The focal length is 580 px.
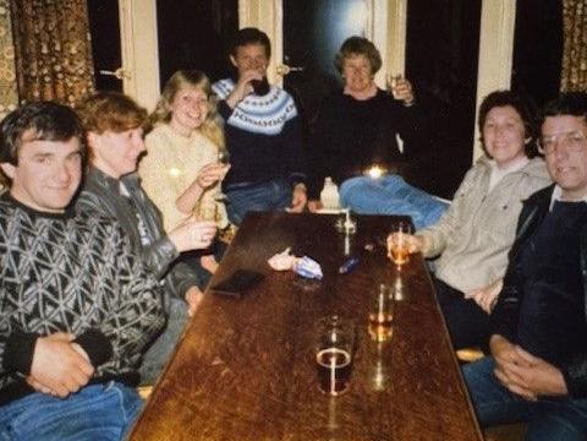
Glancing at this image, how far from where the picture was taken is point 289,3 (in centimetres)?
493

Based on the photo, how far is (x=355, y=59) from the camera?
14.3ft

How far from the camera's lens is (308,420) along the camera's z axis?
4.84ft

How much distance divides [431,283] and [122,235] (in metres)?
1.27

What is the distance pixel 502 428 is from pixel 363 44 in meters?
2.95

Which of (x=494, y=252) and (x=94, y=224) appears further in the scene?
(x=494, y=252)

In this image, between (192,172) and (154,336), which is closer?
(154,336)

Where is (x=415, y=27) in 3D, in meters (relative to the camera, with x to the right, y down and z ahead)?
(1.04, -1.65, 5.01)

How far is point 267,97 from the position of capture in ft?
14.4

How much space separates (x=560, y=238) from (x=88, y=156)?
82.4 inches

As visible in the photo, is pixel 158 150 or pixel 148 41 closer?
pixel 158 150

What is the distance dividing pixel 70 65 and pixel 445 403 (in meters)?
3.25

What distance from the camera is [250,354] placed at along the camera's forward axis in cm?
181

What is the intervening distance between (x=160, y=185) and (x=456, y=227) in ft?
5.80

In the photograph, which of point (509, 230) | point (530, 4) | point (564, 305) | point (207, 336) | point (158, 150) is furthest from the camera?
point (530, 4)

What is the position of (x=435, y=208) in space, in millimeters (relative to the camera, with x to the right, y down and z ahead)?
(911, -74, 3740)

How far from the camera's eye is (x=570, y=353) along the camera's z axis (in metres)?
2.27

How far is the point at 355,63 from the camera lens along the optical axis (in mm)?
4352

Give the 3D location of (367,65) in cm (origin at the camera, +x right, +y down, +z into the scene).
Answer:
(55, -115, 436)

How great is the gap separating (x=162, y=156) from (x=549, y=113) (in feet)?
7.26

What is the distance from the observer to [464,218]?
10.5ft

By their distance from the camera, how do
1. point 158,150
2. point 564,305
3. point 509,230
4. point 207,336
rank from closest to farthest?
point 207,336 < point 564,305 < point 509,230 < point 158,150

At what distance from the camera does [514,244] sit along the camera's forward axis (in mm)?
2654
